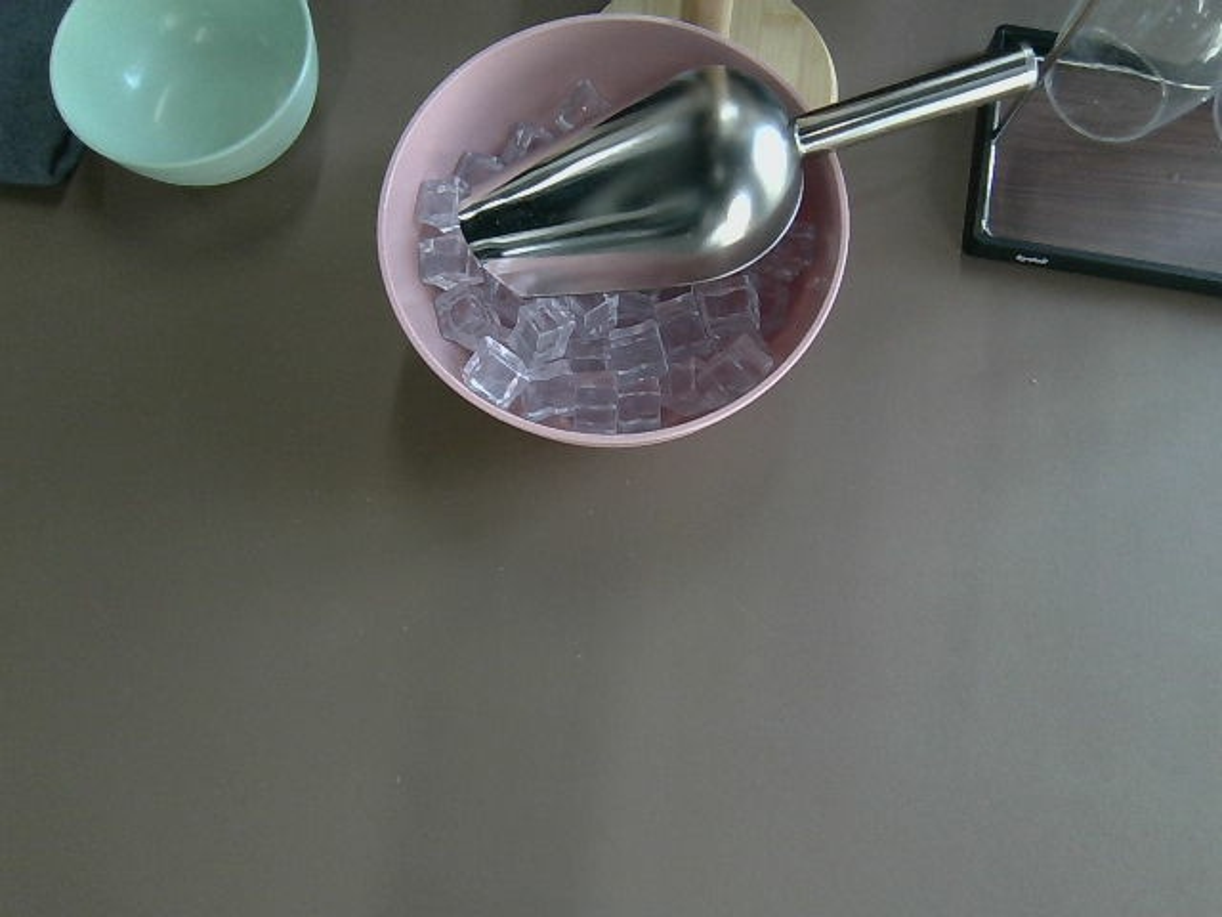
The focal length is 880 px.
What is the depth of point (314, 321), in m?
0.467
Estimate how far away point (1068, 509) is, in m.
0.432
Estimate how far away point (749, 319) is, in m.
0.393
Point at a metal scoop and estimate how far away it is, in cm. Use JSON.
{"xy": [676, 191], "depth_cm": 36.2}
